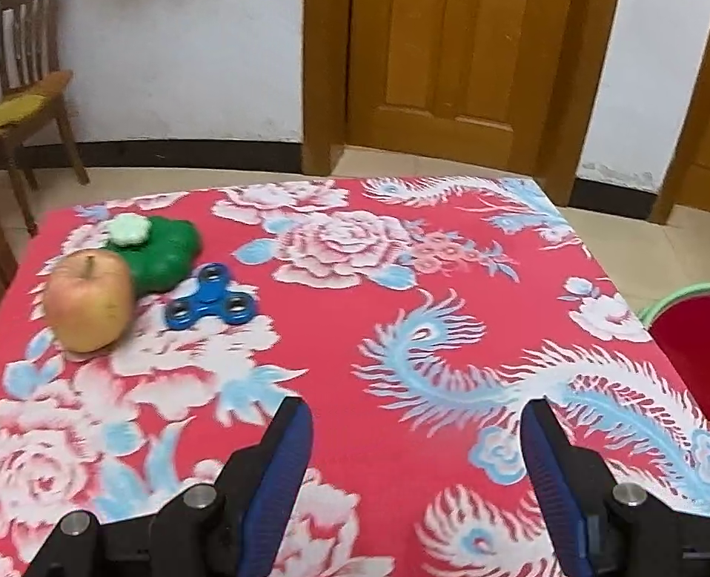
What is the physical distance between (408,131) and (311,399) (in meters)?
1.635

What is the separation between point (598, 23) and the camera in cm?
108.7

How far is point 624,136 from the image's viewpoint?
130.9 cm

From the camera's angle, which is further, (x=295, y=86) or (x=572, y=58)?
(x=295, y=86)

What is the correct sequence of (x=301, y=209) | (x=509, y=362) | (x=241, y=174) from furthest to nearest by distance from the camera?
1. (x=241, y=174)
2. (x=301, y=209)
3. (x=509, y=362)

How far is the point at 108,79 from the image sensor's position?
1.506 m

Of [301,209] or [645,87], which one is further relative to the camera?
[645,87]

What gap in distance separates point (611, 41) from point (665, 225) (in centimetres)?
77.5

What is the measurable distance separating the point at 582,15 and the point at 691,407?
1.391 meters

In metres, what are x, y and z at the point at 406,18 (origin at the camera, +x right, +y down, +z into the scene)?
(0.157, -0.990, 1.456)

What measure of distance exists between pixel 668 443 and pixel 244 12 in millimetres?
1587

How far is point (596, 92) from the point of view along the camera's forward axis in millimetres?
1231

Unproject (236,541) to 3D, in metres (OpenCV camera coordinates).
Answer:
(-0.023, 0.044, 0.070)

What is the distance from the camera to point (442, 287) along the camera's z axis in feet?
1.152

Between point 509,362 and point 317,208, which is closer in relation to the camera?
point 509,362

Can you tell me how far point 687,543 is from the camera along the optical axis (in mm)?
56

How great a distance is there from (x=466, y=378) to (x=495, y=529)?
0.103 metres

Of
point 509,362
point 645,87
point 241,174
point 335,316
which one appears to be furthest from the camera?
point 241,174

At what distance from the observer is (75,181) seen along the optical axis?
1706mm

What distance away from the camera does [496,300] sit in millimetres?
339

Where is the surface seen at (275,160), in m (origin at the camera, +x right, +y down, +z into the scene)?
(-0.307, -0.475, 1.651)

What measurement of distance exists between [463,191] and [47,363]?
427 millimetres

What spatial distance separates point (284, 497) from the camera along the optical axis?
9.5 centimetres
